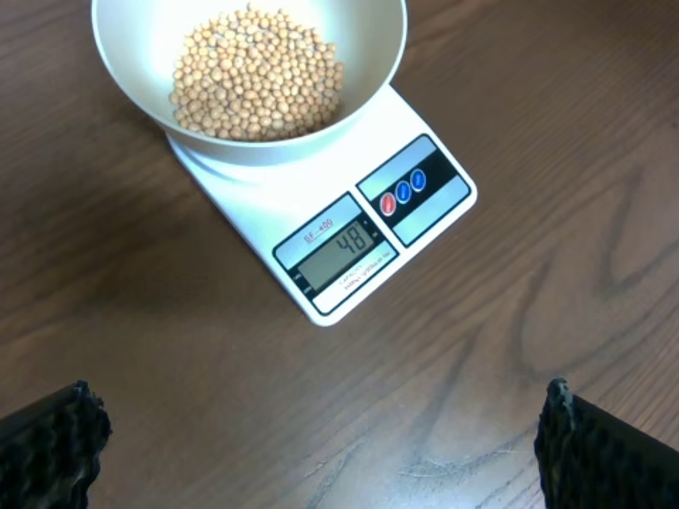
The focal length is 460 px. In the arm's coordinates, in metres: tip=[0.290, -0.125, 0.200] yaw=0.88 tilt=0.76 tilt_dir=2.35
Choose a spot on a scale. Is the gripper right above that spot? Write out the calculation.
Scale: pixel (337, 214)
Where the gripper would land: (293, 402)
Error right in the picture ≈ 0.025 m
Error up in the picture ≈ 0.119 m
Picture right, in the arm's axes = (cos(yaw), sin(yaw)) = (cos(0.88), sin(0.88)) = (0.637, 0.771)
Picture up, in the arm's axes = (-sin(yaw), cos(yaw)) = (-0.771, 0.637)
Move = error right × picture right + error up × picture up = 0.025 × (0.637, 0.771) + 0.119 × (-0.771, 0.637) = (-0.076, 0.095) m
New position = tip + move = (0.290, -0.125) + (-0.076, 0.095) = (0.214, -0.030) m
Distance to move = √((-0.076)² + 0.095²) = 0.122 m
Lined up (within 0.02 m)? 0.122 ≥ 0.02, so no
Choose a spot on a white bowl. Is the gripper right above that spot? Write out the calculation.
White bowl: pixel (142, 27)
Where the gripper would land: (293, 402)
Error right in the picture ≈ -0.098 m
Error up in the picture ≈ 0.211 m
Picture right, in the arm's axes = (cos(yaw), sin(yaw)) = (cos(0.88), sin(0.88)) = (0.637, 0.771)
Picture up, in the arm's axes = (-sin(yaw), cos(yaw)) = (-0.771, 0.637)
Move = error right × picture right + error up × picture up = -0.098 × (0.637, 0.771) + 0.211 × (-0.771, 0.637) = (-0.225, 0.059) m
New position = tip + move = (0.290, -0.125) + (-0.225, 0.059) = (0.065, -0.066) m
Distance to move = √((-0.225)² + 0.059²) = 0.233 m
Lined up (within 0.02 m)? 0.233 ≥ 0.02, so no
